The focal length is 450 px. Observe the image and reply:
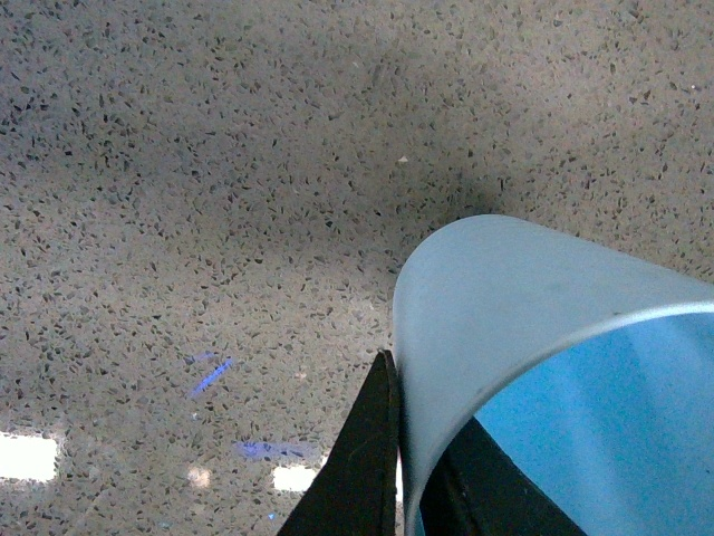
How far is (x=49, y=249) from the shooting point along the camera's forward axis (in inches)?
6.01

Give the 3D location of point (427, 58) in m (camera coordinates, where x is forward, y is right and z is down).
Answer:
(0.163, 0.026, -0.079)

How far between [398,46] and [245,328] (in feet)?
0.386

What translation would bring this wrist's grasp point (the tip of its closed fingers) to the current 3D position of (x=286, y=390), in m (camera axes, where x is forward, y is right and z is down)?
(0.066, -0.035, 0.022)

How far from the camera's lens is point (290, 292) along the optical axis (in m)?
0.164

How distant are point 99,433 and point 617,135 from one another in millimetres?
227

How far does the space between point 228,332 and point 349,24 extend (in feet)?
0.393

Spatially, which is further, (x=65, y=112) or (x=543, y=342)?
(x=65, y=112)

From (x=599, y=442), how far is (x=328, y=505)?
98 millimetres

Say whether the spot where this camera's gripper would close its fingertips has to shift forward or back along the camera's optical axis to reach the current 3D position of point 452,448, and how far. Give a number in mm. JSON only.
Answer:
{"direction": "back", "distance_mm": 32}

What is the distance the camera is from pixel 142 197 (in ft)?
0.509

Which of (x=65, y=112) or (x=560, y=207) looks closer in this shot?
(x=65, y=112)

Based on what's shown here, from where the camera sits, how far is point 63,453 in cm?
15.9

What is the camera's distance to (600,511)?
115 millimetres

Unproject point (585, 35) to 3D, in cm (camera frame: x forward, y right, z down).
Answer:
(17.0, 8.8, -9.2)

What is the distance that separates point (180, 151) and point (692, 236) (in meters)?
0.204

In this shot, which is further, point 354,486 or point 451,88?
point 451,88

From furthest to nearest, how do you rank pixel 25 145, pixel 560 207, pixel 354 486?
pixel 560 207, pixel 25 145, pixel 354 486

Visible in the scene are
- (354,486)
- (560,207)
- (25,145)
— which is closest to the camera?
(354,486)

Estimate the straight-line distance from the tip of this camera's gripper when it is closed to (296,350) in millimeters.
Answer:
72

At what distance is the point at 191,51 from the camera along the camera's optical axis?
0.503ft

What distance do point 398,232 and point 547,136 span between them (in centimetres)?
6.9

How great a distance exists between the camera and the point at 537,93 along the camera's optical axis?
0.169 metres

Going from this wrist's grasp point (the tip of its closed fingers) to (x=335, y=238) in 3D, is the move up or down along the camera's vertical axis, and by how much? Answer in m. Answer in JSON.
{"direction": "up", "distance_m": 0.035}

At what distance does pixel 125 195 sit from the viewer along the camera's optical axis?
0.154 m

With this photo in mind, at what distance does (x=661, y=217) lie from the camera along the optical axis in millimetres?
180

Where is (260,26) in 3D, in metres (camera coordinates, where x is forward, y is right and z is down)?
(0.156, -0.034, -0.087)
